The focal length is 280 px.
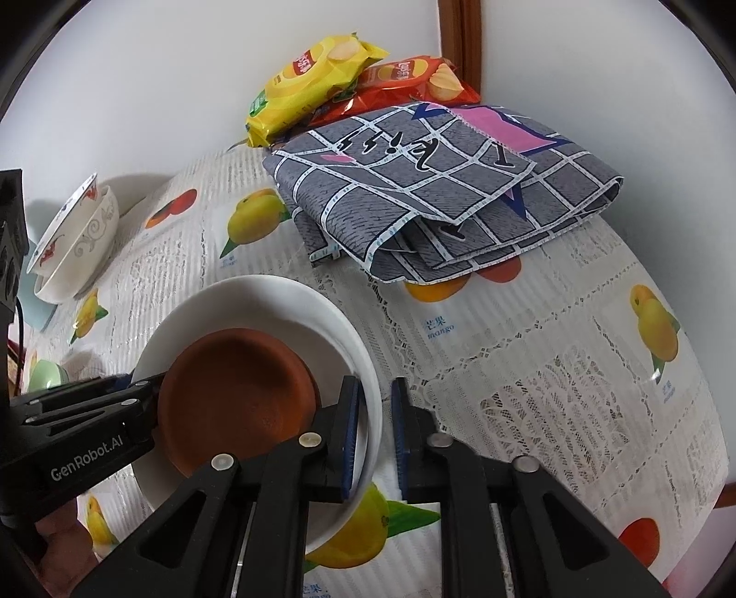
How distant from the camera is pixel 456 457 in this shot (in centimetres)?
6.9

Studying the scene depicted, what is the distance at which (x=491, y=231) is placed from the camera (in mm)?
166

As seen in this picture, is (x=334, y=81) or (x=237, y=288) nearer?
(x=237, y=288)

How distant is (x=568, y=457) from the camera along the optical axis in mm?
111

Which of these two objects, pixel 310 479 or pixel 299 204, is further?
pixel 299 204

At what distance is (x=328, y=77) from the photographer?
0.22 m

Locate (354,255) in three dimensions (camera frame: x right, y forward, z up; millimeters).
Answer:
(-8, 126, 26)

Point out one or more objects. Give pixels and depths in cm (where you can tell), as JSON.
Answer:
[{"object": "small green bowl", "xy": [46, 375]}, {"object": "small brown clay dish", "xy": [239, 386], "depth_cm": 11.5}, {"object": "white plate", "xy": [275, 299], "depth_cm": 12.5}, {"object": "folded grey checked cloth", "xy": [441, 193], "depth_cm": 16.8}]

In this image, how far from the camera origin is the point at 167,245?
23.5 centimetres

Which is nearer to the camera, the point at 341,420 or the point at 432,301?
the point at 341,420

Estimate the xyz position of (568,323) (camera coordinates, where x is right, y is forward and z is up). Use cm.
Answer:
(12.2, 14.7, -0.6)

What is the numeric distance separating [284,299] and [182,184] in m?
0.35

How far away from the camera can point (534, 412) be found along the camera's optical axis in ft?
0.42

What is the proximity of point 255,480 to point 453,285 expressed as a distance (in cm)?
15.0

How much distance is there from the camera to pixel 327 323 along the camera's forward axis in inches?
4.58

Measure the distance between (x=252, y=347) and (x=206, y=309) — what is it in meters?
0.04

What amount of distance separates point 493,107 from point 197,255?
335mm

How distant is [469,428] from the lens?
0.13m
